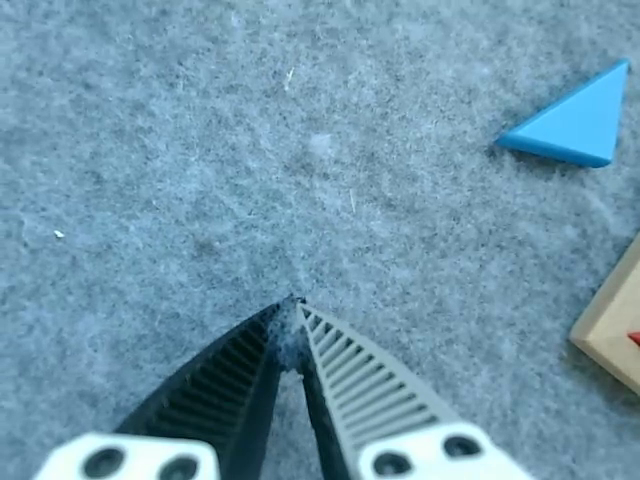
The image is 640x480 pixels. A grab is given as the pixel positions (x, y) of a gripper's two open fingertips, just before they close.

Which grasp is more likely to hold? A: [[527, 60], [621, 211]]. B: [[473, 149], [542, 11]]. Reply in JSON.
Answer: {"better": "A", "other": "slips"}

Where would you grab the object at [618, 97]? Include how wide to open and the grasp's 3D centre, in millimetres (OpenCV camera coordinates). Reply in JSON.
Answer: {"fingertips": [[532, 72], [614, 200]], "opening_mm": 47, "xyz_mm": [77, -32, 138]}

